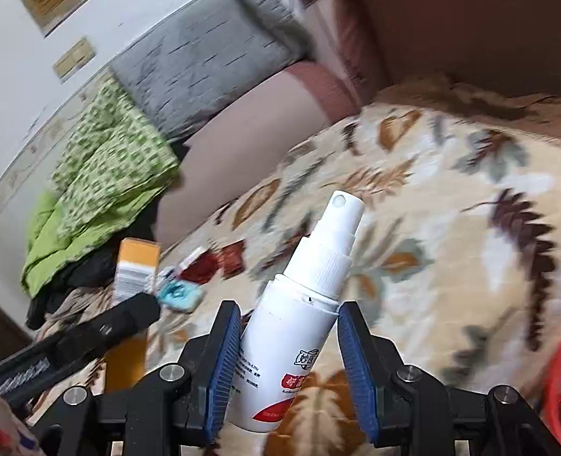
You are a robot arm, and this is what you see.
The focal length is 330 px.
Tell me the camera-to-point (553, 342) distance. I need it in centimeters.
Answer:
27.5
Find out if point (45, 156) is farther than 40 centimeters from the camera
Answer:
yep
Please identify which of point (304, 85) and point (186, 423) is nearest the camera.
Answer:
point (186, 423)
